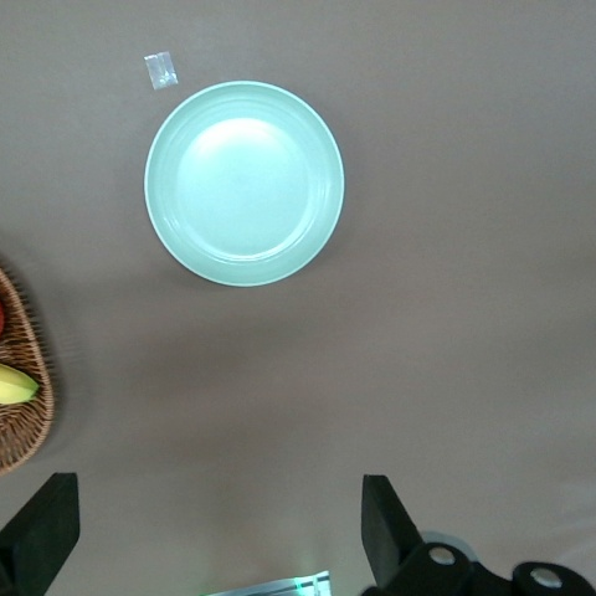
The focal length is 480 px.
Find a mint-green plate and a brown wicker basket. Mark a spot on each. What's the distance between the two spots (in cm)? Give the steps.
Mint-green plate: at (243, 185), depth: about 49.4 cm
Brown wicker basket: at (4, 435), depth: about 53.0 cm
Gap across the image: about 37.7 cm
Depth gap = 53.0 - 49.4 = 3.6 cm
Distance = sqrt(gap across the image^2 + depth gap^2) = sqrt(37.7^2 + 3.6^2) = 37.9 cm
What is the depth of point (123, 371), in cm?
53.7
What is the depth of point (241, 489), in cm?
59.6
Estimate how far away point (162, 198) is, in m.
0.479
